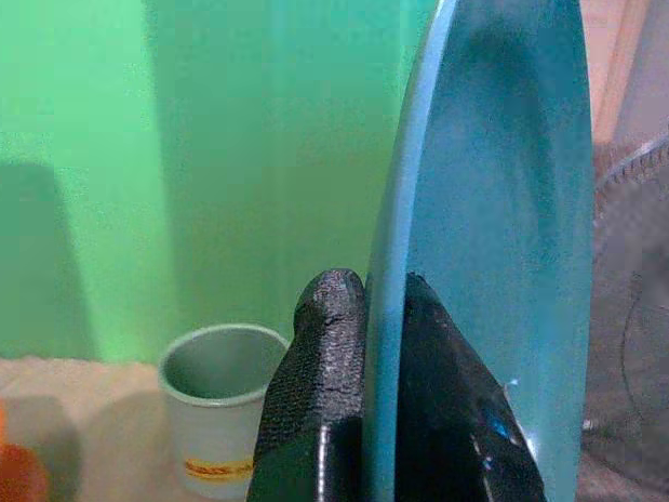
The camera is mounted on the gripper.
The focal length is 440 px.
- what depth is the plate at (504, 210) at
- 16.5 cm
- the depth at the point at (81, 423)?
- 31.7 cm
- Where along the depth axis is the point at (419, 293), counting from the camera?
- 7.4 cm
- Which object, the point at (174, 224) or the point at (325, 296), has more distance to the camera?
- The point at (174, 224)
